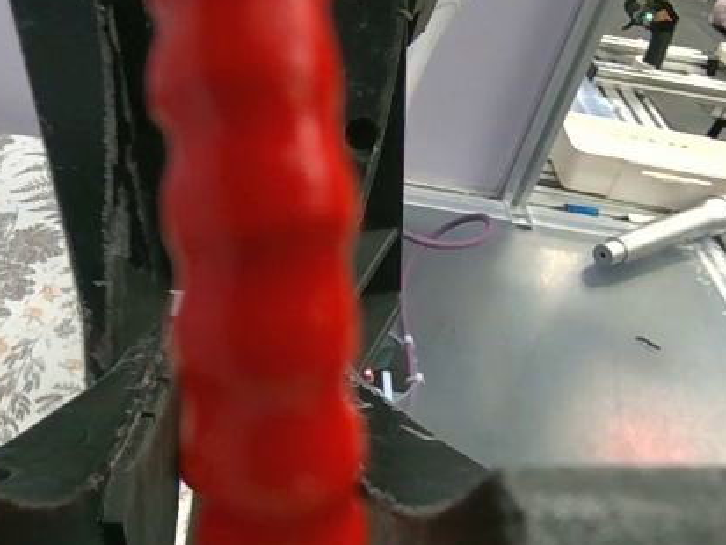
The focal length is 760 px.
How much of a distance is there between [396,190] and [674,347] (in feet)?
2.189

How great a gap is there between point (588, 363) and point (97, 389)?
2.262ft

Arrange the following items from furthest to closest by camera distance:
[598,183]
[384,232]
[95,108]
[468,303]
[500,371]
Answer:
[598,183] > [468,303] > [500,371] > [384,232] > [95,108]

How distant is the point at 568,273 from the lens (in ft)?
2.773

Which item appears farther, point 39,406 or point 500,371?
point 500,371

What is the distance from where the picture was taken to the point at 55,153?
162mm

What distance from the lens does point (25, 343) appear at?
1.946ft

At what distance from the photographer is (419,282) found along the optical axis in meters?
0.775

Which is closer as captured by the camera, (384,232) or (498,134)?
(384,232)

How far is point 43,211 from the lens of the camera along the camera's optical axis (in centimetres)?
72.2

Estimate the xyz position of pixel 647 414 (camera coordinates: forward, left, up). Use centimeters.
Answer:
(71.1, -24.4, -12.3)

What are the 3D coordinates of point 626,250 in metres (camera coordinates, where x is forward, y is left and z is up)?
(0.862, -0.278, 0.025)

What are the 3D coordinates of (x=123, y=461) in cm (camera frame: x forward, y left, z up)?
(7.7, 2.5, -2.0)

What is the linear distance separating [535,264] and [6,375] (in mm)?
545

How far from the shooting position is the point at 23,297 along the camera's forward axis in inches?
24.79

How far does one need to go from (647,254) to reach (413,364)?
1.190 ft

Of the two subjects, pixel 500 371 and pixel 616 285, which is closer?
pixel 500 371

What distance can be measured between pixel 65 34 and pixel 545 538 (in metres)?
0.155

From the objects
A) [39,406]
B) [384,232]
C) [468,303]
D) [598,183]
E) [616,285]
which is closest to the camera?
[384,232]

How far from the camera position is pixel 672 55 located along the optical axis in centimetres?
135.4

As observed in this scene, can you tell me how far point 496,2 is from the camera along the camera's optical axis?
2.573 ft

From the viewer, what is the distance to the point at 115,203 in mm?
163
